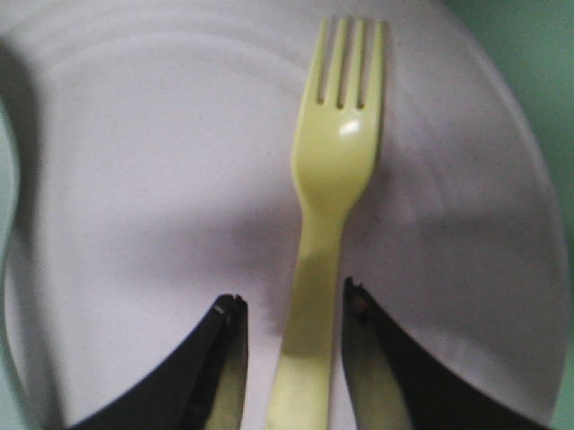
> What distance separates the spot at pixel (439, 297) from the spot at pixel (407, 198)?
A: 1.3 in
B: 2.5 in
A: 1.3 in
> Looking at this photo, what's the depth of the spot at pixel (120, 341)?
A: 6.3 in
B: 12.2 in
C: 45.4 in
D: 23.5 in
A: 6.3 in
> Q: distance between the spot at pixel (352, 70) and the spot at pixel (117, 343)?
A: 2.6 in
B: 4.9 in
B: 4.9 in
> In this picture, how far from the camera is the spot at pixel (352, 70)?
A: 5.4 in
B: 8.2 in
A: 5.4 in
> Based on this photo, what's the distance between the spot at pixel (114, 241) and the spot at pixel (519, 248)?
A: 13.7 in
B: 8.5 in
C: 5.2 in
C: 5.2 in
> Where along the depth axis is the spot at pixel (519, 248), counting from the camera?
A: 2.5 in
B: 5.3 in
B: 5.3 in
